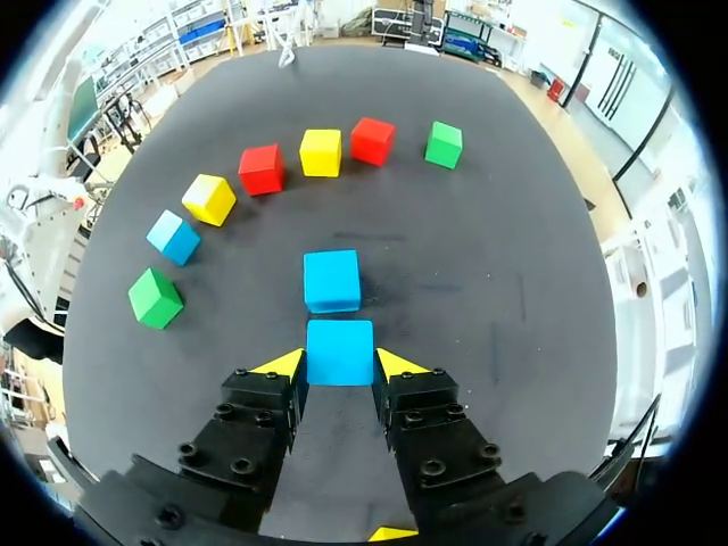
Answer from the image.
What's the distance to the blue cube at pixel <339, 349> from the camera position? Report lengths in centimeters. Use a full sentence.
The distance between the lens and the blue cube at pixel <339, 349> is 9.7 cm.
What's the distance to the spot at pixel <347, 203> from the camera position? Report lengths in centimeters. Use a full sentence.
The distance between the lens and the spot at pixel <347, 203> is 18.6 cm.
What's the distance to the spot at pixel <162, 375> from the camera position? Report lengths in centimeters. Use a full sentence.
The distance between the lens and the spot at pixel <162, 375> is 12.9 cm.
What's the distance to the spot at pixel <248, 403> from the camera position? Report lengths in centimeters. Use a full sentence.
The distance between the lens and the spot at pixel <248, 403> is 6.4 cm.
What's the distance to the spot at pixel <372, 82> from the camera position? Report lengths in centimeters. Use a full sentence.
The distance between the lens and the spot at pixel <372, 82> is 27.3 cm.
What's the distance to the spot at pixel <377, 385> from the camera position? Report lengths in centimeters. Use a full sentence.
The distance between the lens and the spot at pixel <377, 385> is 8.7 cm.
